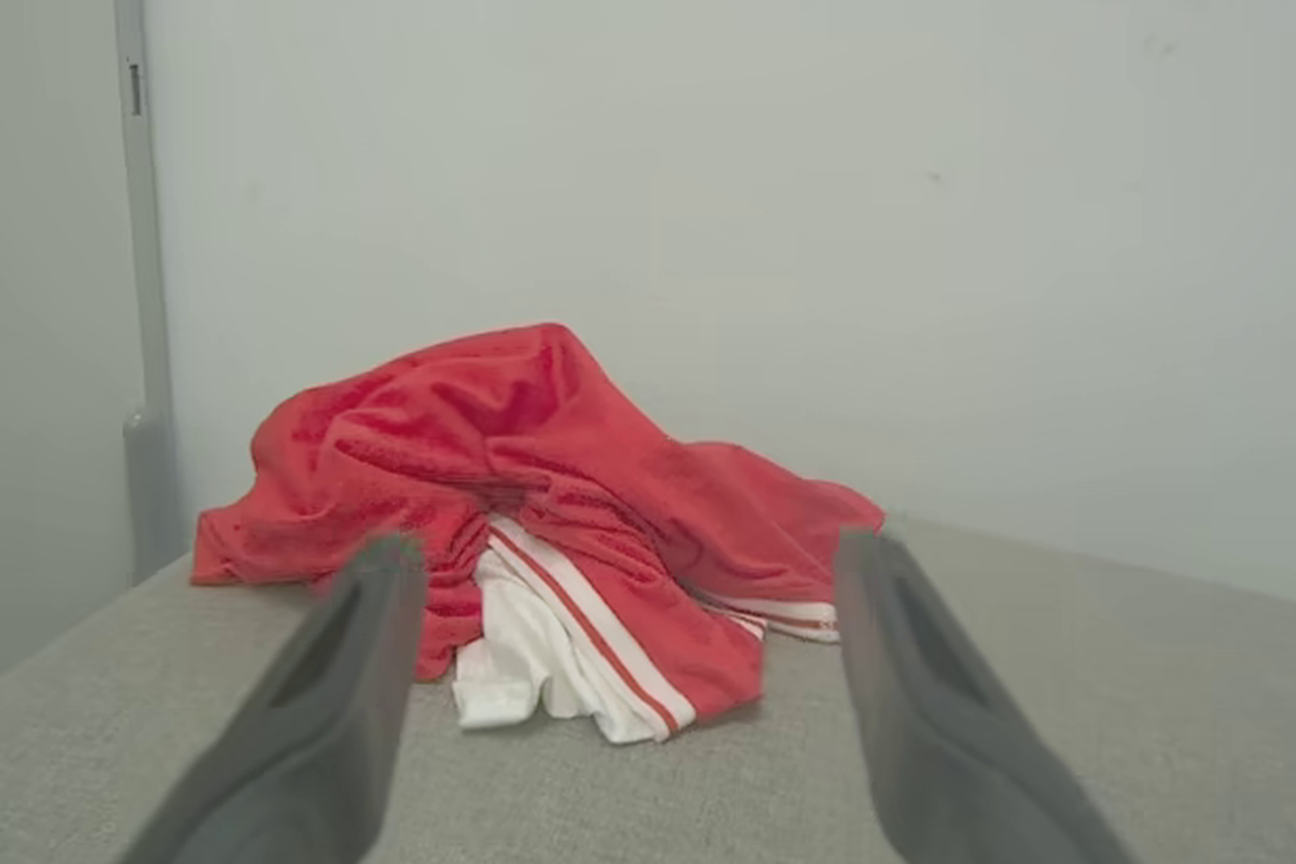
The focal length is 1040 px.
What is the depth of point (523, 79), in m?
0.712
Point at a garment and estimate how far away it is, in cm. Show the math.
Pixel: (628, 546)
Edges: (283, 404), (760, 655)
Apparent size = √((760 − 283)² + (655 − 404)²) = 539 px
Physical size ≈ 21.4 cm
Distance = focal length × physical size / apparent size = 1040 × 21.4 / 539 = 41.3 cm
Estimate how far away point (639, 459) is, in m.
0.381
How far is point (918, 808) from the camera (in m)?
0.080
